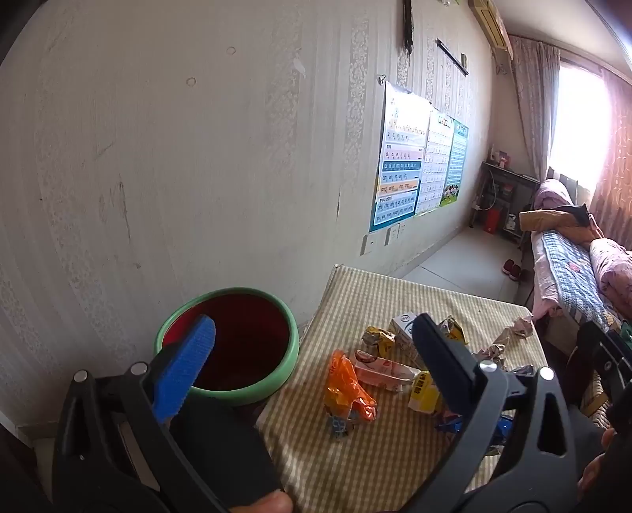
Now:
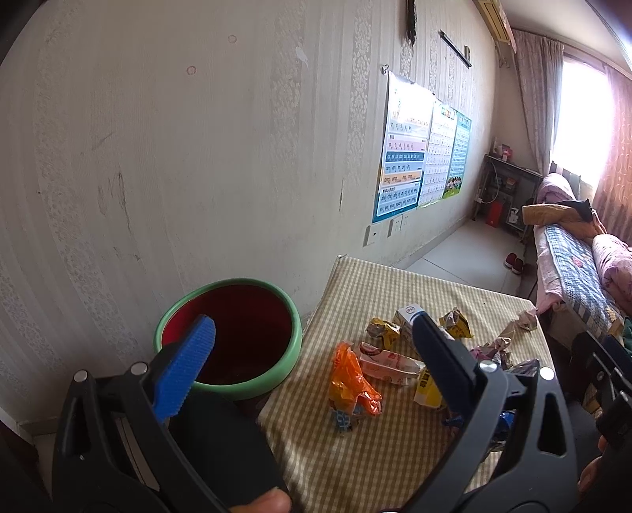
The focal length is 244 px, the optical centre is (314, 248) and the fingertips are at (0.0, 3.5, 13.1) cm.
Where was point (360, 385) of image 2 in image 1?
[355, 391]
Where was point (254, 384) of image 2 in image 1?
[252, 390]
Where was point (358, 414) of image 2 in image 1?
[353, 419]
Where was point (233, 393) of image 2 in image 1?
[231, 399]
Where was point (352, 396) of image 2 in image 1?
[347, 401]
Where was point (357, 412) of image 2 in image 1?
[352, 417]
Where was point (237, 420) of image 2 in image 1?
[236, 425]
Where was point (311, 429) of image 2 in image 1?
[308, 434]
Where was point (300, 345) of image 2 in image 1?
[297, 353]
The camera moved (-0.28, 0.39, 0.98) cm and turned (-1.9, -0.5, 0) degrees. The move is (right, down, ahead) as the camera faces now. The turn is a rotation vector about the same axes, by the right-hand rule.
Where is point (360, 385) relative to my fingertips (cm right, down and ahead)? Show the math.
Match in image 1: (355, 391)
Lens distortion: too large to triangulate
Depth by eye: about 25.3 cm
Right of the camera: about 5.5 cm
Down from the camera: about 16.4 cm
From the fingertips = (right, down, depth) - fingertips = (5.5, 16.4, 25.3) - (0.0, 3.5, 13.1) = (5.5, 12.9, 12.2) cm
Between the fingers? no
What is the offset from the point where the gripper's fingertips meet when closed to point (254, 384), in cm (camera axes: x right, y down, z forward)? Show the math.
Match in image 1: (252, 390)
Lens distortion: too large to triangulate
Depth by eye: about 27.4 cm
Right of the camera: about -7.7 cm
Down from the camera: about 17.8 cm
From the fingertips = (right, down, depth) - fingertips = (-7.7, 17.8, 27.4) - (0.0, 3.5, 13.1) = (-7.7, 14.3, 14.3) cm
Between the fingers? no
